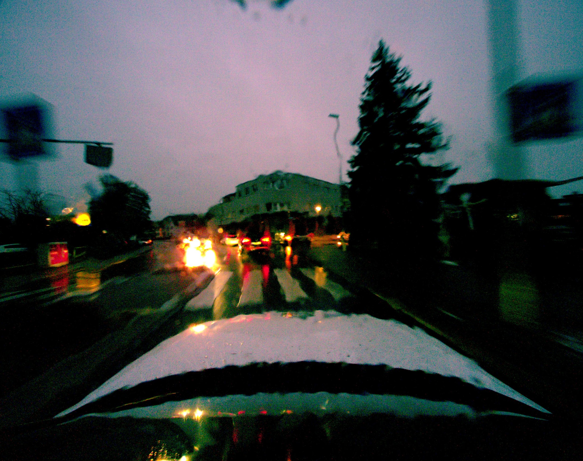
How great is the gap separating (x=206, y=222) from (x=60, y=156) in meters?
61.5

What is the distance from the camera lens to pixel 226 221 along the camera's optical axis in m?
48.0

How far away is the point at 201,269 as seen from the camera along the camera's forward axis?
8.63 m

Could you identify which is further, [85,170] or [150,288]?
[150,288]

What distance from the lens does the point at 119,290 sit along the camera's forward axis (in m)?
6.01

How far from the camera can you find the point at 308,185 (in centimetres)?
3839

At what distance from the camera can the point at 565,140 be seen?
9.95ft

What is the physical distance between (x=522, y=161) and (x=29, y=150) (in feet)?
23.6

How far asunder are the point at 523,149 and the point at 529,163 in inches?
8.7

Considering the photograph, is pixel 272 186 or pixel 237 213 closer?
pixel 272 186

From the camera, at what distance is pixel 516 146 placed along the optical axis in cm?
308

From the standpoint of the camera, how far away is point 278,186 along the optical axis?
113 ft

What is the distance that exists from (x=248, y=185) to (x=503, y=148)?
37962mm

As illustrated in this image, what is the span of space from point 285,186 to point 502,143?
32.3 m

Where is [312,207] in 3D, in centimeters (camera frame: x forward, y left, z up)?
(3904, -311, 387)

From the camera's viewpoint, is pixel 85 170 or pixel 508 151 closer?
pixel 508 151

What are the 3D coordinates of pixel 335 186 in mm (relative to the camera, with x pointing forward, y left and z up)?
(46159, -8511, 8889)

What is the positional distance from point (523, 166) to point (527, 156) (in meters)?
0.14

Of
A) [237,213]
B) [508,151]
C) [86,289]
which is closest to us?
[508,151]

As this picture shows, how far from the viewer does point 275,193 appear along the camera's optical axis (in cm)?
3426

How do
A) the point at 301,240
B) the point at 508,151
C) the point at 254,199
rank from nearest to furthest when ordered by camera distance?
the point at 508,151 < the point at 301,240 < the point at 254,199

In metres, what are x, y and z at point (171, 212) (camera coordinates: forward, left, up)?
(8.90, 5.06, 0.69)

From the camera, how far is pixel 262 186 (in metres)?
35.1
